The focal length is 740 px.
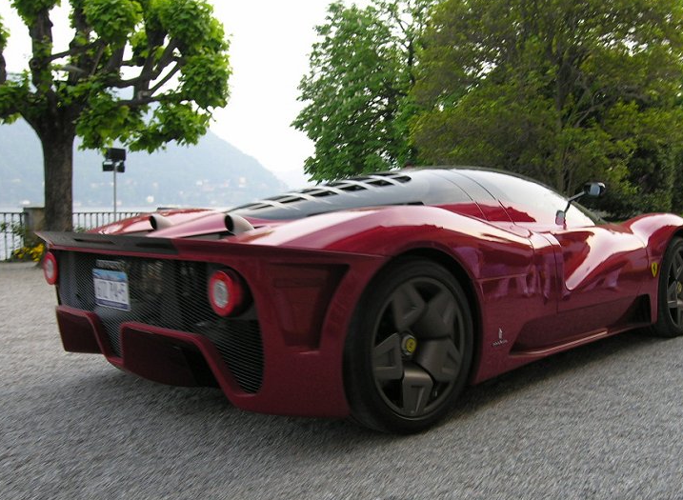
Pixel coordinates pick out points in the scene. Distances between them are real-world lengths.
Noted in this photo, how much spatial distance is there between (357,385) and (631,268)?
7.40ft

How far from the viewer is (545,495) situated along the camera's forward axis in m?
2.47

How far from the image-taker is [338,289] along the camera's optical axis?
283 centimetres

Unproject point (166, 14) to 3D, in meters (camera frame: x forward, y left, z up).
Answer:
(13.92, 3.26, 4.40)

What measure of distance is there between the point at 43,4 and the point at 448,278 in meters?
12.8

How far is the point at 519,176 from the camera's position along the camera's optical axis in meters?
4.39

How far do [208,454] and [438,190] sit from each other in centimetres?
171

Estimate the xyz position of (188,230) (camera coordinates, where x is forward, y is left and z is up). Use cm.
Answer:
(314, 64, 8)

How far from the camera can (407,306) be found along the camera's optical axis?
3.05 m

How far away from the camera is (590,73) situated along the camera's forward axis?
641 inches

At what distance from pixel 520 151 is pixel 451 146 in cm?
159

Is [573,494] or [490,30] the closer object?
[573,494]

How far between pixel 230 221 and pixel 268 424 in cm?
102

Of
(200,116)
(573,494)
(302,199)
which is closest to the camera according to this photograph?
(573,494)

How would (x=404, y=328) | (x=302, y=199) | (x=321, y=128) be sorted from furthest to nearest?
(x=321, y=128)
(x=302, y=199)
(x=404, y=328)

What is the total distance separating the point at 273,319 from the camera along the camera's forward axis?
2778 mm

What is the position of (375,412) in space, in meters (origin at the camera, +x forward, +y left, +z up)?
(2.93, -0.14, -0.65)

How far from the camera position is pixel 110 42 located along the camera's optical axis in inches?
540

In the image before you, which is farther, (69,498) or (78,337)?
(78,337)

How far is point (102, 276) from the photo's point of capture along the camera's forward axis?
11.5ft

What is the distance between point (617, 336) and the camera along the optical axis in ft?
16.3

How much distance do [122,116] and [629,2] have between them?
35.4 ft
